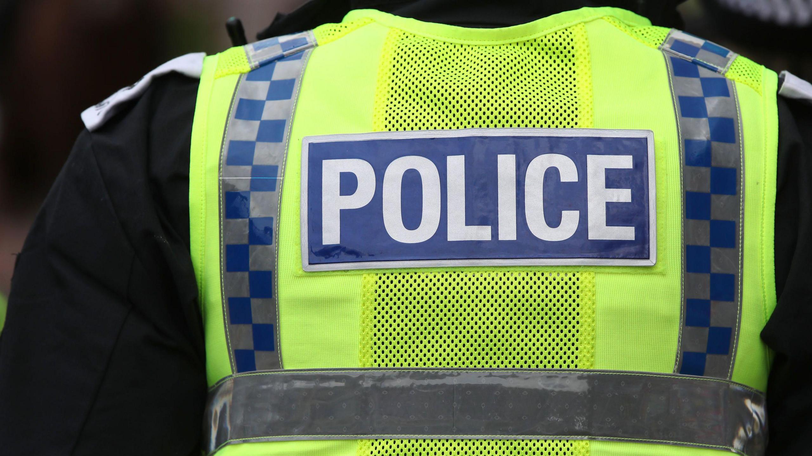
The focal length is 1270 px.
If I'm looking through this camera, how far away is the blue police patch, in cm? The camera is 98.8 centimetres from the blue police patch.
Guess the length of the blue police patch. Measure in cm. around 27.4 centimetres
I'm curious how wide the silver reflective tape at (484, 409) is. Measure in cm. It's about 5.1 centimetres across.
